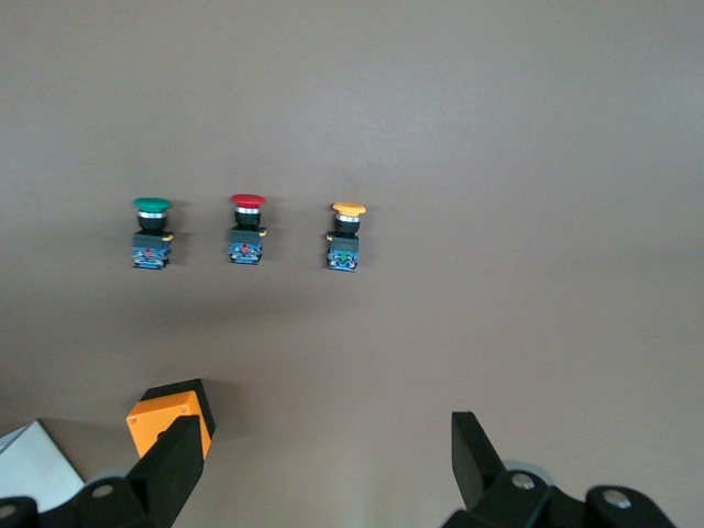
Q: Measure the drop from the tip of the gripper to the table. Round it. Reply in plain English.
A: I'd estimate 15 in.
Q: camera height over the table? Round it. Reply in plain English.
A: The camera is at 20 in.
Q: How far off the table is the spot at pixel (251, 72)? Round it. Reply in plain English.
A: It's 0 in up.
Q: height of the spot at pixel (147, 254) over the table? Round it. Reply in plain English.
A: It's 1 in up.
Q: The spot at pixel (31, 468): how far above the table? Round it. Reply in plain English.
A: Its height is 2 in.
